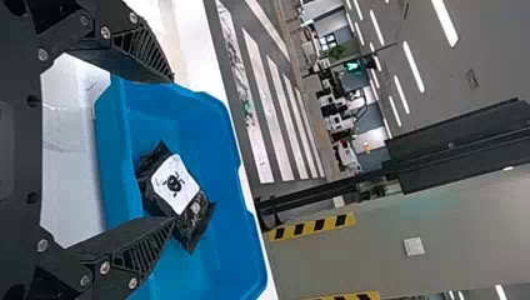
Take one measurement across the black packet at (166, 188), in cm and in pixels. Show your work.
Physical size ≈ 13.2 cm
Edge pixels: (141, 158), (204, 232)
Apparent size = √((204 − 141)² + (232 − 158)²) = 97 px
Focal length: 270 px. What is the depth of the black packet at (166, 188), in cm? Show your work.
Distance = focal length × physical size ÷ apparent size = 270 × 13.2 ÷ 97 = 36.7 cm
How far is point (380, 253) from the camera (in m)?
2.177
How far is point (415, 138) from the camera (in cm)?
157.3
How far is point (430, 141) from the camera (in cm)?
152.0
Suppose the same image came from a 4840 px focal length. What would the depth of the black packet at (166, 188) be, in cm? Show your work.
Distance = focal length × physical size ÷ apparent size = 4840 × 13.2 ÷ 97 = 658.6 cm
